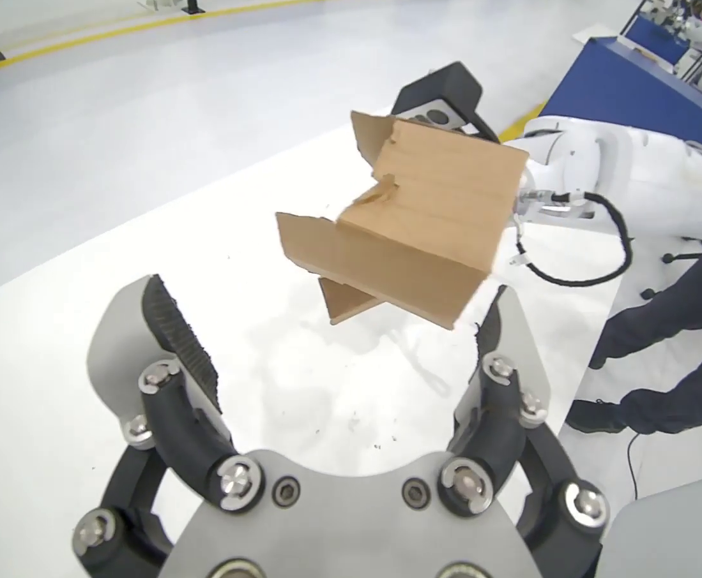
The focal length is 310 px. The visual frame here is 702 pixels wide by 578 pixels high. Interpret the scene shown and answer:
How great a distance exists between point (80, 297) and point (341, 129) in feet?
1.709

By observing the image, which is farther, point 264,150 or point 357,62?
point 357,62

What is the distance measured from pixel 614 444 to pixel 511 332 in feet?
4.755

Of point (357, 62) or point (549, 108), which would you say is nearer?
point (549, 108)

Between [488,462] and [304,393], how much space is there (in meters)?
0.298

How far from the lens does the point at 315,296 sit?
40.6cm

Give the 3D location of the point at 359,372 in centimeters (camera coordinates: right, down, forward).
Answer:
(1.0, 9.9, 36.9)

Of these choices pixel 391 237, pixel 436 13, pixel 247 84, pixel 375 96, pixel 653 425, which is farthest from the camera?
pixel 436 13

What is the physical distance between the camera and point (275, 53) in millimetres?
2033

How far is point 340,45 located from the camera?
89.63 inches

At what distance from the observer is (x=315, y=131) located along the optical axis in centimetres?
166.5

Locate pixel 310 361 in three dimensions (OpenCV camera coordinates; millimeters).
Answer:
(-47, 85, 363)

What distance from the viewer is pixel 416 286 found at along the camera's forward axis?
0.158 metres

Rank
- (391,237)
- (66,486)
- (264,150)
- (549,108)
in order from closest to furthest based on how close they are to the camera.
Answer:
(391,237)
(66,486)
(549,108)
(264,150)

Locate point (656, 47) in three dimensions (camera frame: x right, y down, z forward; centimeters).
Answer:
(202.5, -159.4, 175.7)

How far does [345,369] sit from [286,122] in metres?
1.693

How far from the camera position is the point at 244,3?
7.821ft

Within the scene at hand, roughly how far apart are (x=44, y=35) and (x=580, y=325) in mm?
3078

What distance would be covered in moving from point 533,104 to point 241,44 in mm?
2290

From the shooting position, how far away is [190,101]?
1.598 meters

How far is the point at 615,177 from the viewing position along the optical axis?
286mm

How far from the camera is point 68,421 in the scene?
11.12 inches
